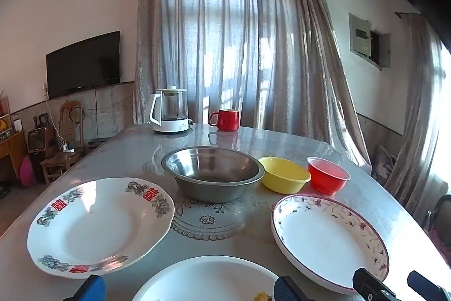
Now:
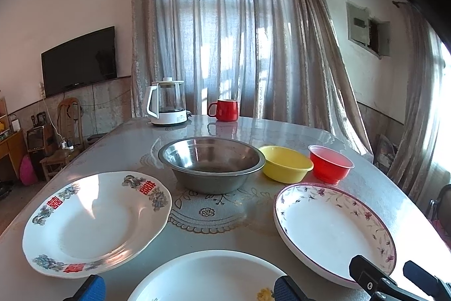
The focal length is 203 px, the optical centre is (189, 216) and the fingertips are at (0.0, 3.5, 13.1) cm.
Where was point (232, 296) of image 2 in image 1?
[231, 299]
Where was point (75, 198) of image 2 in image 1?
[79, 201]
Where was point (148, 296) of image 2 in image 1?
[150, 298]
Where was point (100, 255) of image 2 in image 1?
[103, 257]
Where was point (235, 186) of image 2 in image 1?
[234, 195]
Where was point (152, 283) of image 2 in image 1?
[155, 286]
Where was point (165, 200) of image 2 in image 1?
[168, 207]
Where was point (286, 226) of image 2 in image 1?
[283, 235]
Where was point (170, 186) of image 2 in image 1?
[172, 194]
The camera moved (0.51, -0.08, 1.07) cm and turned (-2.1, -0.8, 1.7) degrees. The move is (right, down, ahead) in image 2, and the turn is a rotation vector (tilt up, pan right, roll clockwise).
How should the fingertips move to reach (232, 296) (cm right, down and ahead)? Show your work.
Match in image 1: (231, 299)
Lens distortion: small
Corrected for the turn = (231, 299) rotated by (2.1, 0.8, -1.7) degrees = (236, 289)
Disparity in y = 289 - 296 = -7 px, too small to triangulate
Depth by eye ≈ 16.8 cm
Right of the camera ≈ 3.9 cm
Down from the camera ≈ 7.1 cm
Offset = (right, down, depth) - fingertips = (3.9, 7.1, 16.8) - (0.0, 3.5, 13.1) = (3.9, 3.6, 3.7) cm
Between the fingers? no
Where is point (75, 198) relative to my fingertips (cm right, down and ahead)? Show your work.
Match in image 1: (79, 201)
Lens distortion: too large to triangulate
Depth by eye ≈ 26.8 cm
Right of the camera ≈ -17.0 cm
Down from the camera ≈ -2.7 cm
Offset = (right, down, depth) - fingertips = (-17.0, -2.7, 26.8) - (0.0, 3.5, 13.1) = (-17.0, -6.2, 13.7) cm
Between the fingers? no
